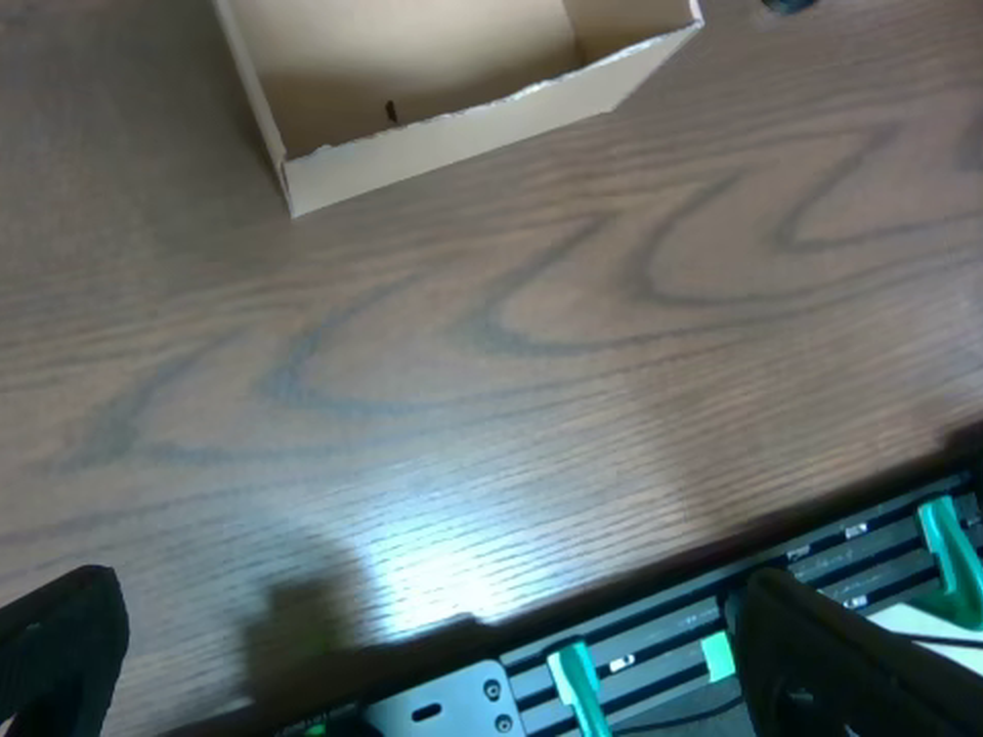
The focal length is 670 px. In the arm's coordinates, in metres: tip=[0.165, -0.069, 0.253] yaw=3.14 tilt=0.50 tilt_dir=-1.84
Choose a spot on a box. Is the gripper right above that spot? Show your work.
Box: at (400, 84)
Spot straight below the gripper: (349, 446)
Offset right in the picture: about 0.025 m
Offset up in the picture: about 0.197 m
Picture right, in the arm's axes = (cos(yaw), sin(yaw)) = (cos(3.14), sin(3.14)) = (-1.000, 0.002)
Picture up, in the arm's axes = (-sin(yaw), cos(yaw)) = (-0.002, -1.000)
Move = offset right * picture right + offset up * picture up = 0.025 * (-1.000, 0.002) + 0.197 * (-0.002, -1.000) = (-0.025, -0.197) m
Target = tip + move = (0.165, -0.069) + (-0.025, -0.197) = (0.140, -0.266) m
Length of the move = sqrt((-0.025)^2 + (-0.197)^2) = 0.199 m
Lined up (within 0.02 m)? 0.199 >= 0.02, so no
